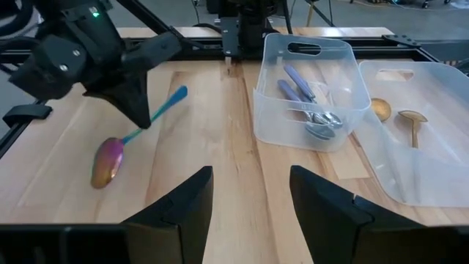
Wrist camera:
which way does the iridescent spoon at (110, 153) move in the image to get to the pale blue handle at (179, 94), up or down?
up
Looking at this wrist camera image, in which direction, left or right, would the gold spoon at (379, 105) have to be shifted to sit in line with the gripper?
left
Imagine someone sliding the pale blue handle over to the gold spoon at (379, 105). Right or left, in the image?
right
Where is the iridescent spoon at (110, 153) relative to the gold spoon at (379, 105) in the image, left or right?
left
